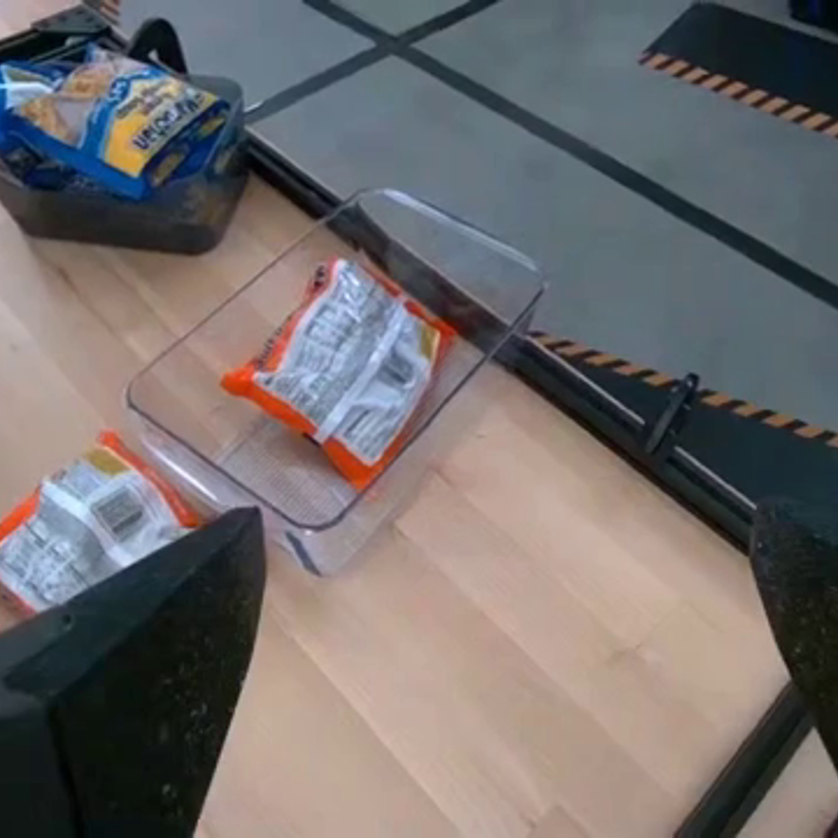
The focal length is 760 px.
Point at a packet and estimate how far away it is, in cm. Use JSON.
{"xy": [338, 373], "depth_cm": 49.1}
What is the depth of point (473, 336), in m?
0.572
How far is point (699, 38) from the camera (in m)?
2.447
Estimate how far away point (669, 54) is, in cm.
239.3
